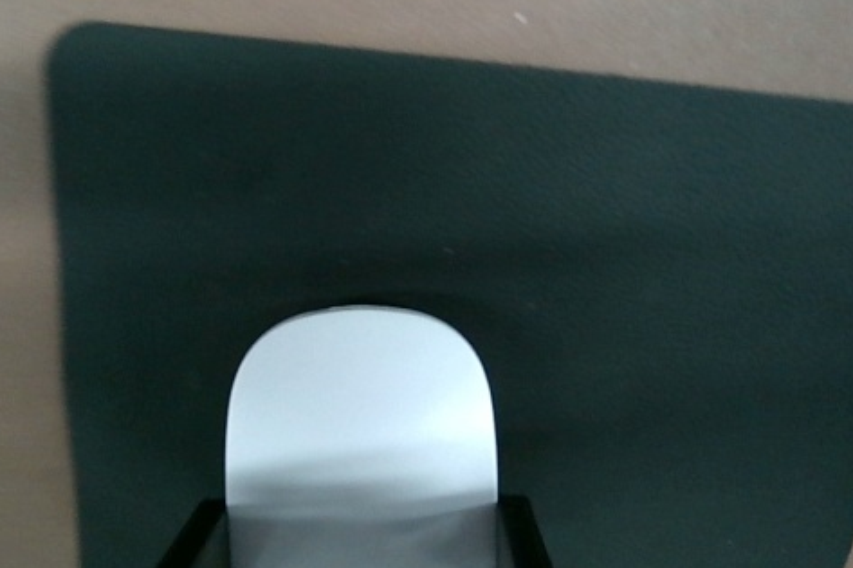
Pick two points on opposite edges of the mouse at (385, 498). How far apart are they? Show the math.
Real size ~ 5.9 cm
Edges: (226, 498), (496, 498)
Apparent size = 496 - 226 = 270 px
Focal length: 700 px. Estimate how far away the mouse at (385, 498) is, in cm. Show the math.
Distance from the camera = focal length * real size / apparent size = 700 * 5.9 / 270 = 15.3 cm
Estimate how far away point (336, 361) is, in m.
0.149
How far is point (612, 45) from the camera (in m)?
0.145
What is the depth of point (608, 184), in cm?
15.4
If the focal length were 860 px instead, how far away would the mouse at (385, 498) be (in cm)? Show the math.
Distance from the camera = focal length * real size / apparent size = 860 * 5.9 / 270 = 18.8 cm
